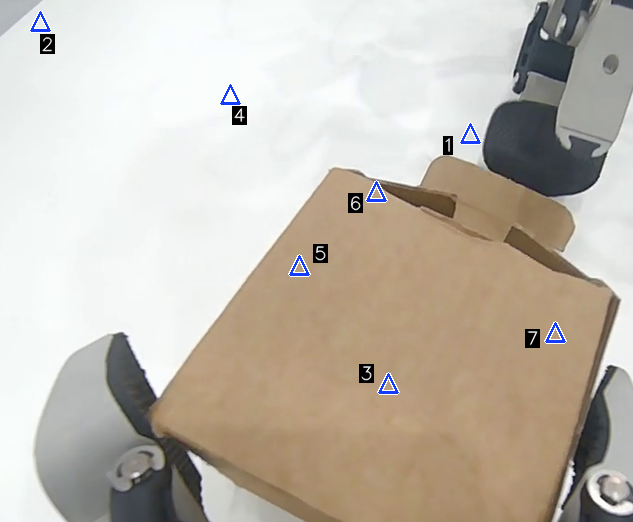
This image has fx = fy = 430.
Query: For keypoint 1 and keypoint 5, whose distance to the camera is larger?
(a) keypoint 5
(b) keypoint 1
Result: (b)
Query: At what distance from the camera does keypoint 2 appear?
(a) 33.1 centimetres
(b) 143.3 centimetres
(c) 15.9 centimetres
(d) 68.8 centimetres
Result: (a)
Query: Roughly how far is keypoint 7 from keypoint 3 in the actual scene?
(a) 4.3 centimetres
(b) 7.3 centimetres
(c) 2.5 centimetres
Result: (a)
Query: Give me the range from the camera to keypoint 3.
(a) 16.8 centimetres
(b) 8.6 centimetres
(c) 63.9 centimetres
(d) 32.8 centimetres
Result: (b)
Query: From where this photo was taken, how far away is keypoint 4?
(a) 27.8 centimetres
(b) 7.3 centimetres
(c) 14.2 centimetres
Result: (a)
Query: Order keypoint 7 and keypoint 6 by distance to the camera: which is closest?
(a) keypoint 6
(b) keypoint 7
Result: (b)
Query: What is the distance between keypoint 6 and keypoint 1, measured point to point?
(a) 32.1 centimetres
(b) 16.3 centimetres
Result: (b)
